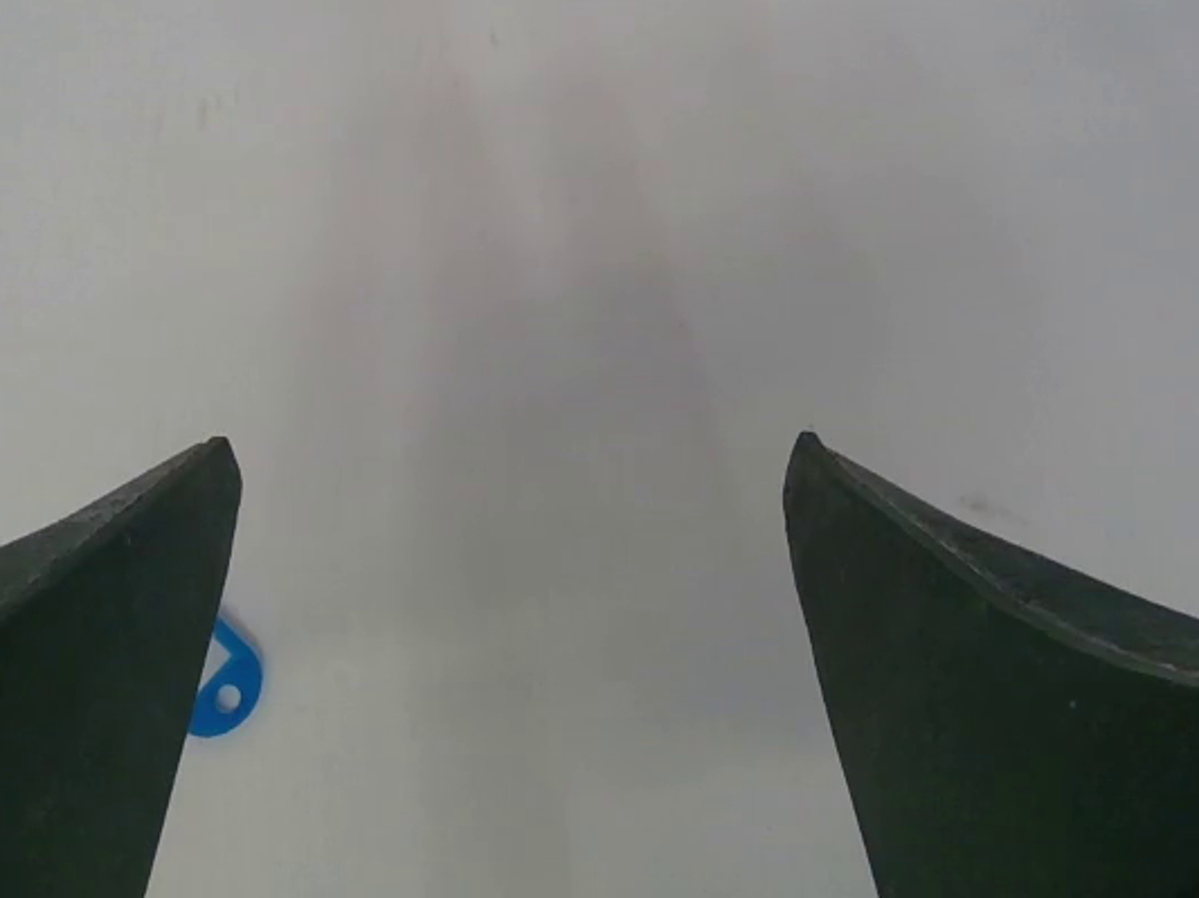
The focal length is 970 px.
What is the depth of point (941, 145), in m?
0.262
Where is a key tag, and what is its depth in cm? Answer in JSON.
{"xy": [226, 696], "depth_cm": 21.6}
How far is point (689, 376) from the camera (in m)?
0.240
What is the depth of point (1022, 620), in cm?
8.3
